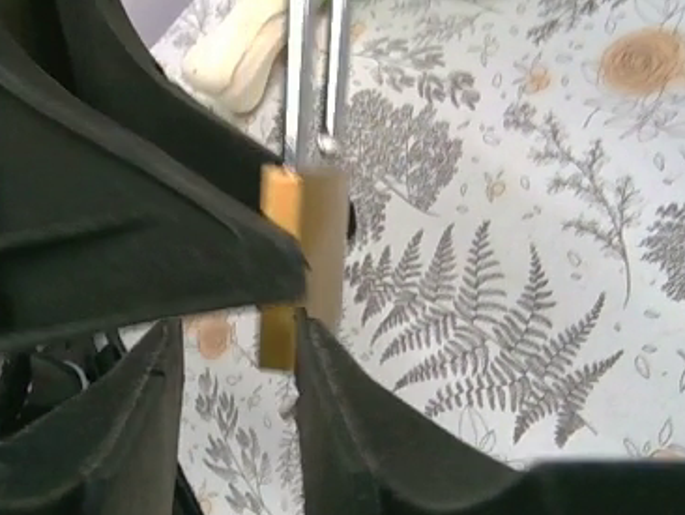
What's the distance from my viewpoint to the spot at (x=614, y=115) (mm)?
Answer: 384
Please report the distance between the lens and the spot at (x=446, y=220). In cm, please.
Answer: 41.0
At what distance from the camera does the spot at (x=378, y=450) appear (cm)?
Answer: 8.5
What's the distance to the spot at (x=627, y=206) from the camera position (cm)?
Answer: 36.2
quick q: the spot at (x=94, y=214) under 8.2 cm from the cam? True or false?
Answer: false
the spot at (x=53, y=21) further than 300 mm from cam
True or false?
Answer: false
